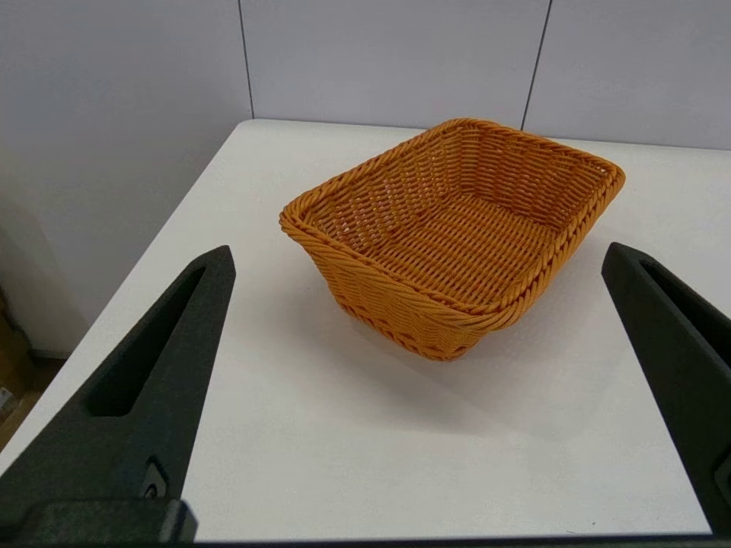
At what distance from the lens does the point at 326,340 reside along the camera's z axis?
397 mm

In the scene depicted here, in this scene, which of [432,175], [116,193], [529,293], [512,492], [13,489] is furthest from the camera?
[116,193]

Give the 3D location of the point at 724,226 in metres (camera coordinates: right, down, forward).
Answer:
(0.421, -0.056, 0.551)

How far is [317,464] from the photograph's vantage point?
31.4 cm

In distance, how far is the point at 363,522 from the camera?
0.286m

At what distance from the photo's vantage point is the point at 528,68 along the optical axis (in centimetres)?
65.8

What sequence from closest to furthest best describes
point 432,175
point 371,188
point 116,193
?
point 371,188, point 432,175, point 116,193

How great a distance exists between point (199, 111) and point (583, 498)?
27.66 inches

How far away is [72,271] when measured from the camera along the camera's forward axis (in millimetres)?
1001

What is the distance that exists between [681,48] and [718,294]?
370mm

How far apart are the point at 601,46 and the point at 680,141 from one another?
0.664ft

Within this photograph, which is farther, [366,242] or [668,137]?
[668,137]

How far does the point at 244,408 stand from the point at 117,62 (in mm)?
598

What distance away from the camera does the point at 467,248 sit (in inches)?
19.49

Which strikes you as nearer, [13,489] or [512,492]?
[13,489]

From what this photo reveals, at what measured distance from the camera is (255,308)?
42.3cm

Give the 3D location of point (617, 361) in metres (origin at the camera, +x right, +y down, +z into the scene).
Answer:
(0.206, 0.072, 0.388)

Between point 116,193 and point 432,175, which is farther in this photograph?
point 116,193

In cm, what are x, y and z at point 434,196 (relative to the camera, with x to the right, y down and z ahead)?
(7.7, -8.5, 54.1)

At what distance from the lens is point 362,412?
34.5cm

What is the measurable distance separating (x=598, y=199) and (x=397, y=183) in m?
0.186

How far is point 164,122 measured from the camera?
764mm

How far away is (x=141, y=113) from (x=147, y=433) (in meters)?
0.795
